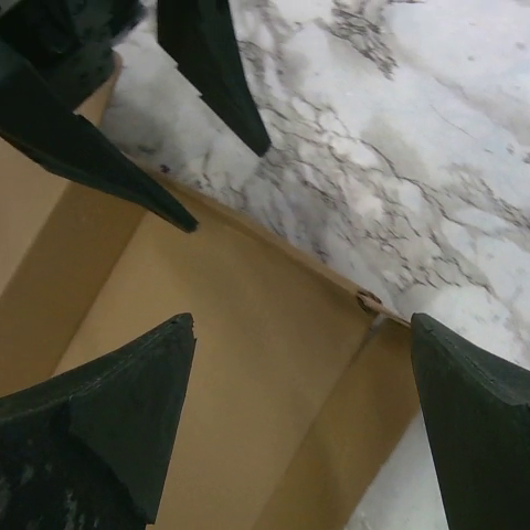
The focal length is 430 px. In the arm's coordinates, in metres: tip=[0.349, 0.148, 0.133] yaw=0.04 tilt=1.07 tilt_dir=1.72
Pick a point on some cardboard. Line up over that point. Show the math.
Cardboard: pixel (303, 400)
Spot straight below the gripper: (348, 337)
Gap right in the picture ~ -0.029 m
Gap up in the picture ~ -0.037 m
Picture right, in the arm's axes = (cos(yaw), sin(yaw)) = (cos(0.04), sin(0.04)) = (0.999, 0.040)
Picture up, in the arm's axes = (-sin(yaw), cos(yaw)) = (-0.040, 0.999)
Move = gap right * picture right + gap up * picture up = -0.029 * (0.999, 0.040) + (-0.037) * (-0.040, 0.999) = (-0.027, -0.038) m
Goal = tip + move = (0.349, 0.148) + (-0.027, -0.038) = (0.322, 0.110) m
Length of the move = sqrt((-0.027)**2 + (-0.038)**2) = 0.047 m
Lined up before the move (within 0.02 m)? 0.047 >= 0.02, so no
